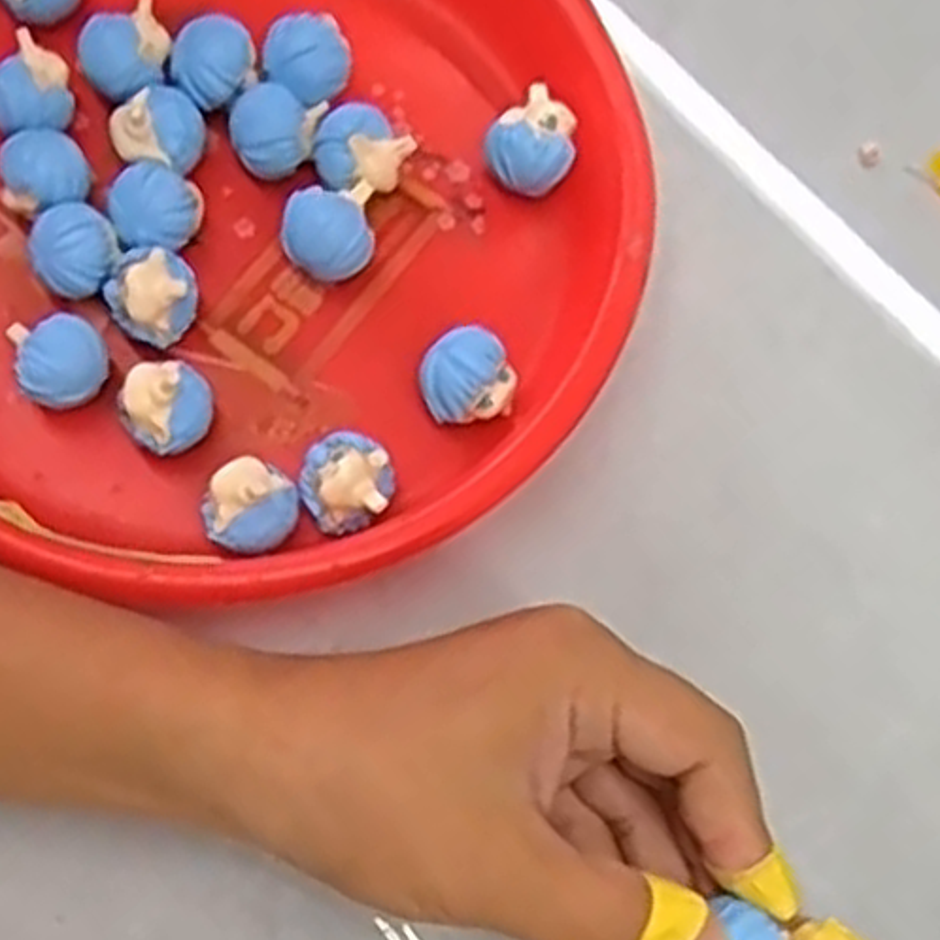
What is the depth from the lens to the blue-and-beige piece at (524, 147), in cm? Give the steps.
Edges: (498, 183), (571, 109)
Real size across the line of sight ≈ 3.3 cm
Size in the image = √((571 - 498)² + (183 - 109)²) = 104 px
Focal length ≈ 1280 px
Depth = focal length × real size / size in the image = 1280 × 3.3 / 104 = 40.6 cm
